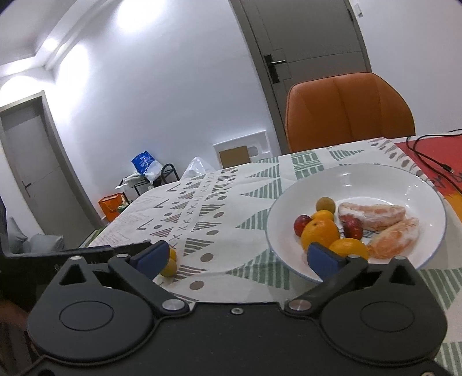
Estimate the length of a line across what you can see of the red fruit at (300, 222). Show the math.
True span ≈ 2.4 cm
Edge pixels: (295, 232), (306, 215)
Apparent span = √((306 - 295)² + (232 - 215)²) = 20 px
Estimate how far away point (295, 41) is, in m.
1.268
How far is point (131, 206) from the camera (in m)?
0.558
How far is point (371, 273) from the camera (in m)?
0.071
